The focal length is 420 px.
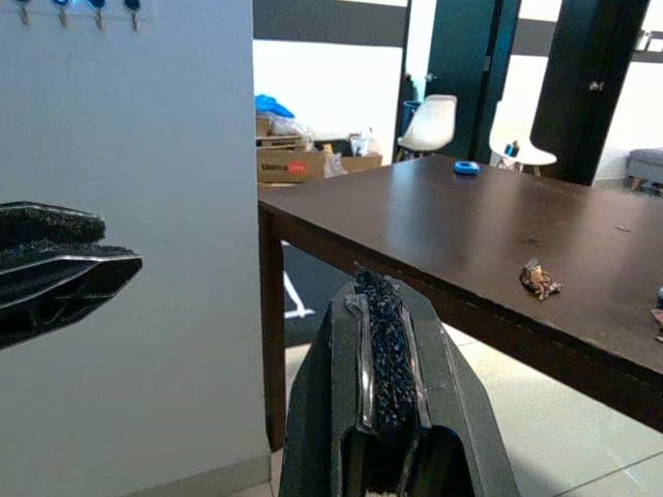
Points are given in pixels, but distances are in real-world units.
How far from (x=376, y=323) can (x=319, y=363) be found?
0.046 ft

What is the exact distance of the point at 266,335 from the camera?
0.920 meters

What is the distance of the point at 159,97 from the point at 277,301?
469mm

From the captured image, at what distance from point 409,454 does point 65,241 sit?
14.5 centimetres

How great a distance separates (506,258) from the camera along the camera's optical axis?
61.6cm

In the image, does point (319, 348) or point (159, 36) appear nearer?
point (319, 348)

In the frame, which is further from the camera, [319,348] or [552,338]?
[552,338]

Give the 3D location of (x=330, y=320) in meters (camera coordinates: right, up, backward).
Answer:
(0.000, -0.015, -0.083)

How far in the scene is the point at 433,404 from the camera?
0.068 meters

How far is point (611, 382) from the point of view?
41.6cm

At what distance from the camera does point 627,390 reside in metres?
0.407

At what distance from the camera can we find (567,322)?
466 mm

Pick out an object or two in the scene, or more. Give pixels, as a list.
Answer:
- grey wall (125,207)

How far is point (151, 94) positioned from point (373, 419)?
0.673 m

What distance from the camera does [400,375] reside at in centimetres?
7.2

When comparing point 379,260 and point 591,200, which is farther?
point 591,200

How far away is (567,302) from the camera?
0.503 metres

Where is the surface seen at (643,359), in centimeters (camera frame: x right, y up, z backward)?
(30.2, -11.3, -40.6)
